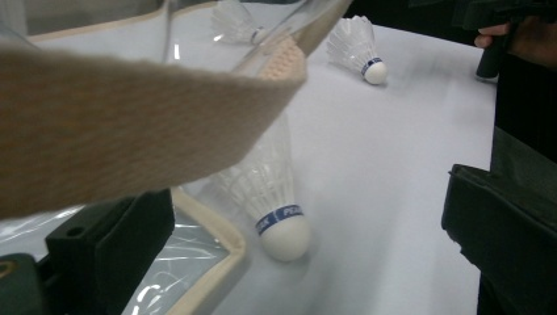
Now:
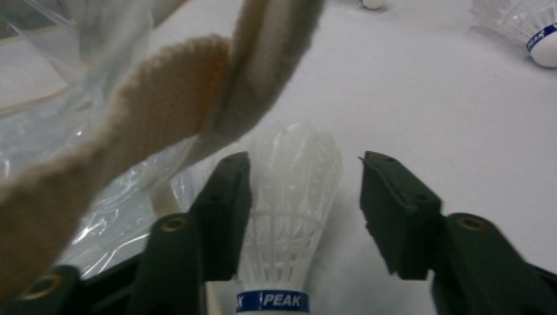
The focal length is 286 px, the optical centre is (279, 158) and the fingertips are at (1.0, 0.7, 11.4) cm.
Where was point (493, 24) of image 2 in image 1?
[341, 60]
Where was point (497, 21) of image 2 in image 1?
[343, 59]
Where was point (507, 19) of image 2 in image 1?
[348, 57]
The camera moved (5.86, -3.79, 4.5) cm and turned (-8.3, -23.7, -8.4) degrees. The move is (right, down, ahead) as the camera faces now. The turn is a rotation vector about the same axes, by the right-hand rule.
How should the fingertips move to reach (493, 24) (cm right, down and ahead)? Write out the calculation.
Same point in image 1: (341, 60)
Lens distortion: small
With the camera's turn undone = (341, 60) rotated by (8.3, 23.7, 8.4) degrees = (520, 5)
Disparity in x = 520 − 493 = 27 px
Pixels from centre = 520 − 279 = 241 px
Depth = (focal length × move right − pixels from centre × move ahead) / disparity = (286 × 5.86 − 241 × 4.5) / 27 = (1675.96 − 1084.5) / 27 = 591.46 / 27 = 21.9 cm
Right of the camera ≈ 16.6 cm
Down from the camera ≈ -10.4 cm
Offset = (right, down, depth) − fingertips = (16.6, -10.4, 21.9) − (1.0, 0.7, 11.4) = (15.6, -11.1, 10.5) cm
Between the fingers? no
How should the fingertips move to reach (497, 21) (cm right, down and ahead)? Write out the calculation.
Same point in image 1: (343, 59)
Lens distortion: small
With the camera's turn undone = (343, 59) rotated by (8.3, 23.7, 8.4) degrees = (524, 3)
Disparity in x = 524 − 497 = 27 px
Pixels from centre = 524 − 279 = 245 px
Depth = (focal length × move right − pixels from centre × move ahead) / disparity = (286 × 5.86 − 245 × 4.5) / 27 = (1675.96 − 1102.5) / 27 = 573.46 / 27 = 21.2 cm
Right of the camera ≈ 16.4 cm
Down from the camera ≈ -10.3 cm
Offset = (right, down, depth) − fingertips = (16.4, -10.3, 21.2) − (1.0, 0.7, 11.4) = (15.4, -11.0, 9.8) cm
Between the fingers? no
